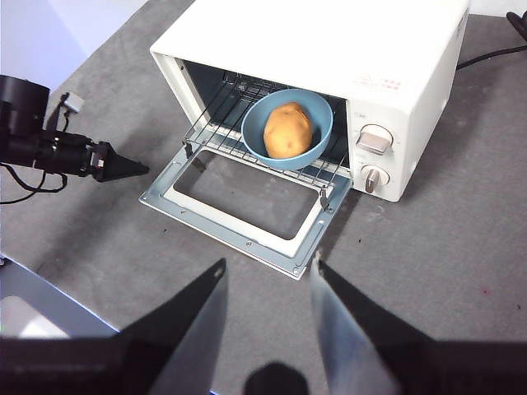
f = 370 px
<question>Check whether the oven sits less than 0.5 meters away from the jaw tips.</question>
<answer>Yes.</answer>
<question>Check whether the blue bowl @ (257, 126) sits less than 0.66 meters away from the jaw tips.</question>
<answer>Yes.</answer>
